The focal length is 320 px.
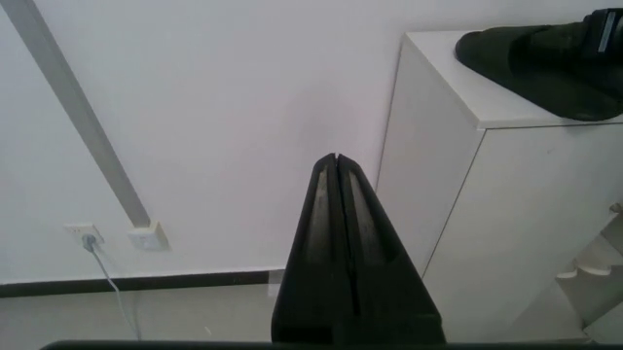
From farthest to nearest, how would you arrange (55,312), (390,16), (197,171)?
(55,312) → (197,171) → (390,16)

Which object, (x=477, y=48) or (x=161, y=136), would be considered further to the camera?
(x=161, y=136)

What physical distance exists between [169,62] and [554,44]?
1.585 ft

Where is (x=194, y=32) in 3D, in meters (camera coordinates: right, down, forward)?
(-0.162, -0.207, 0.445)

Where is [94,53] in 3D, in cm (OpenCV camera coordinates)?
(-31.0, -18.1, 45.5)

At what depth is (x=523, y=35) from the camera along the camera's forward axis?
309 millimetres

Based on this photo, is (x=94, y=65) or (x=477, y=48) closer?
(x=477, y=48)

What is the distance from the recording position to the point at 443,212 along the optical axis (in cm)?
36.2

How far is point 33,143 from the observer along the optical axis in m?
0.540

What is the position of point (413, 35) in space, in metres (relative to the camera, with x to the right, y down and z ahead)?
(0.146, -0.202, 0.443)

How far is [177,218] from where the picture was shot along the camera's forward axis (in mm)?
685

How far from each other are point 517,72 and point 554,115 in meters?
0.061

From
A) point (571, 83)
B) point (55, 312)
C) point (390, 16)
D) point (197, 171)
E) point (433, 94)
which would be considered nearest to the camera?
point (571, 83)

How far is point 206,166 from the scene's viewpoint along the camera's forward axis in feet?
1.962

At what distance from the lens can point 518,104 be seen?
0.943 feet

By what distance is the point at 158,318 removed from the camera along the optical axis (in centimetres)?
80.7

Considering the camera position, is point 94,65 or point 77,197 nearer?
point 94,65

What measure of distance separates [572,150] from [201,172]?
21.76 inches

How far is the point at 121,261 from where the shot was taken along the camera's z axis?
771 millimetres

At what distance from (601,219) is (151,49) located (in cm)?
64.2

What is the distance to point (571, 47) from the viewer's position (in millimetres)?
321

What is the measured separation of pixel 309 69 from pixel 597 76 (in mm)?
346

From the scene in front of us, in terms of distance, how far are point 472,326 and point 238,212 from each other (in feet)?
1.735
